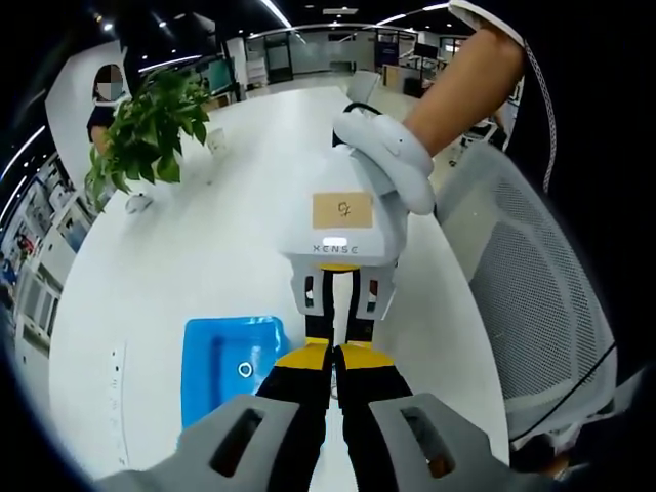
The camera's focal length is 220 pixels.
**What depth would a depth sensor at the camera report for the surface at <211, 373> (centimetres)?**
20 centimeters

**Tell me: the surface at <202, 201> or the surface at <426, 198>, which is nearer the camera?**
The surface at <426, 198>

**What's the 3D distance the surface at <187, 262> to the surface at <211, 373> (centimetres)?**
21 centimeters

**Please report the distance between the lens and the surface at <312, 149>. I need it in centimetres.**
54 centimeters

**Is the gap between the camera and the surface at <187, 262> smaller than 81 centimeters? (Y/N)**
Y

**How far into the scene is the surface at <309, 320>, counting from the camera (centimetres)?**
18 centimeters

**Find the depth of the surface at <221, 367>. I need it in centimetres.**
21 centimeters

